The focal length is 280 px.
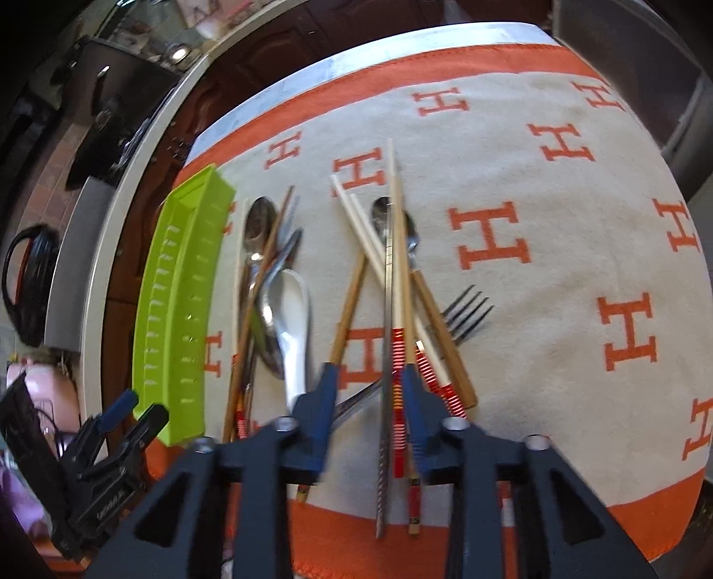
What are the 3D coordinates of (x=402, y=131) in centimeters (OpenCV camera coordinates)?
(3.8, -14.0, 21.0)

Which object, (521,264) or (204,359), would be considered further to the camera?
(204,359)

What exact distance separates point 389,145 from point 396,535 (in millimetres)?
302

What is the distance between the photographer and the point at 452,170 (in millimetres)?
180

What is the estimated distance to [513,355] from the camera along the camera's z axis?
135 millimetres

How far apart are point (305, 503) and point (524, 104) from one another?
380 millimetres

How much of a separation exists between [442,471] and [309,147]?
0.940 ft

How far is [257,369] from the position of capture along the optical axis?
21.0 cm

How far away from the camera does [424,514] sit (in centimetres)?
12.7

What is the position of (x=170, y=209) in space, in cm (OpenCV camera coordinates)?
(-25.8, -11.5, 30.4)

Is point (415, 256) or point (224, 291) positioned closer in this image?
point (415, 256)

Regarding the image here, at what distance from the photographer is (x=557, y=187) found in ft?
0.469

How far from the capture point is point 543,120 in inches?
6.14

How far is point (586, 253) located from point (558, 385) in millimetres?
84

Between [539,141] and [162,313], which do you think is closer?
[539,141]

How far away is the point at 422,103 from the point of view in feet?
0.689

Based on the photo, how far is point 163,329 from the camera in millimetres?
289

